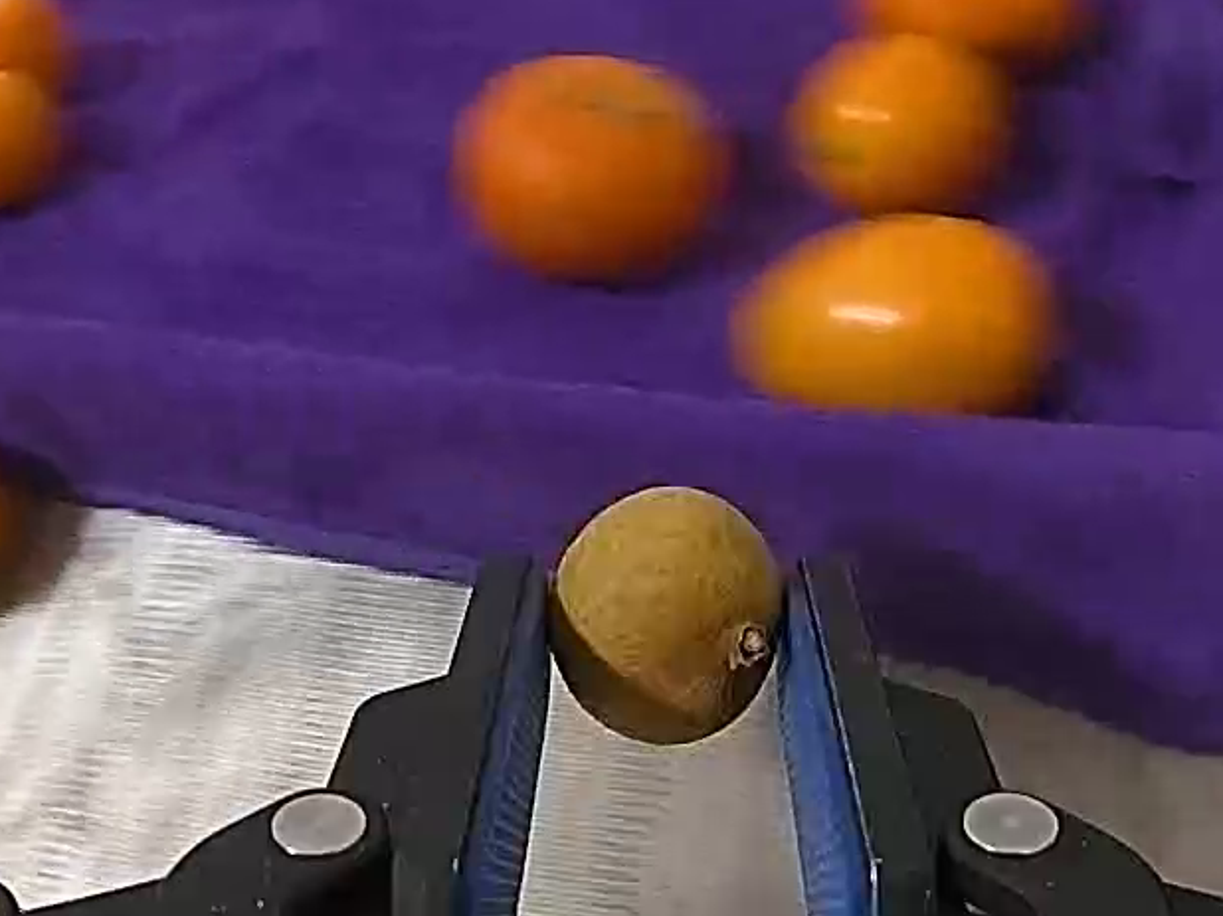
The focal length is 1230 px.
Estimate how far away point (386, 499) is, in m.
0.16
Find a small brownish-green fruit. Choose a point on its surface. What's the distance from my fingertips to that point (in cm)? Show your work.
Where the fingertips would meet: pixel (668, 614), depth ≈ 12.9 cm
Small brownish-green fruit: pixel (665, 614), depth ≈ 10.8 cm
Ahead = object depth - fingertip depth = 10.8 - 12.9 = -2.1 cm
Right of the fingertips ≈ 0.0 cm
Down from the fingertips ≈ -0.6 cm
Total distance = √(ahead² + right² + down²) = √((-2.1)² + 0.0² + (-0.6)²) = 2.2 cm
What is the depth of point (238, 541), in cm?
18.1
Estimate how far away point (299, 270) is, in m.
0.22
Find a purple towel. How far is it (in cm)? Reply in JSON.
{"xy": [325, 363], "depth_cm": 15.5}
